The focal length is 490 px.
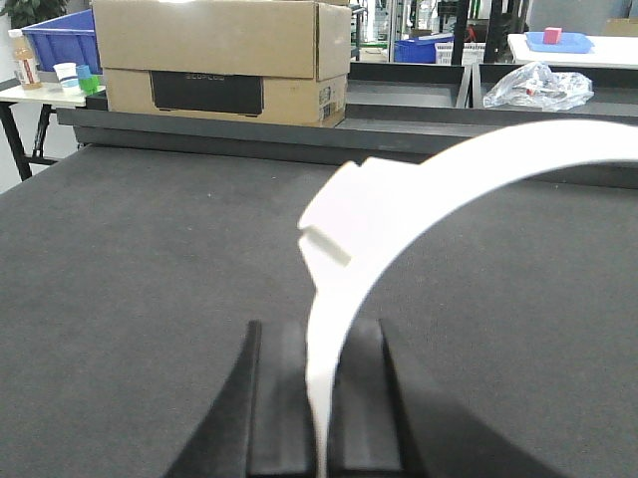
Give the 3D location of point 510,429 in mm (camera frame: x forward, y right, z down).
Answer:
(446, 173, 185)

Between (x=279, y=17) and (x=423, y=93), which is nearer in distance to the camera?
(x=279, y=17)

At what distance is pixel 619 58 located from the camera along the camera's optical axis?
1.743 m

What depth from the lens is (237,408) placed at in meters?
0.082

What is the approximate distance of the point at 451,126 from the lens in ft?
3.552

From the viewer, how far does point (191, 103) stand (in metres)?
0.991

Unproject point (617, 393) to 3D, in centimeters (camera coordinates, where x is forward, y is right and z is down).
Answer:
(47.6, 28.6, 16.3)

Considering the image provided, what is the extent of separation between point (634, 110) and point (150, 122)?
1271mm

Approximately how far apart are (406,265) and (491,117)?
557 millimetres

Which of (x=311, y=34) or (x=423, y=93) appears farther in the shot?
(x=423, y=93)

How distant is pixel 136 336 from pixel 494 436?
21.73 inches

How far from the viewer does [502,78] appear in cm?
164.3

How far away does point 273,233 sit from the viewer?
0.749 metres

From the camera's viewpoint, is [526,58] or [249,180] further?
[526,58]

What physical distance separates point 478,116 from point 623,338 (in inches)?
25.55

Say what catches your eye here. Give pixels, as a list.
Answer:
- clear plastic bag [543, 85]

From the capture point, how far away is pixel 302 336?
3.90 inches

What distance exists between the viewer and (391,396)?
0.285 feet
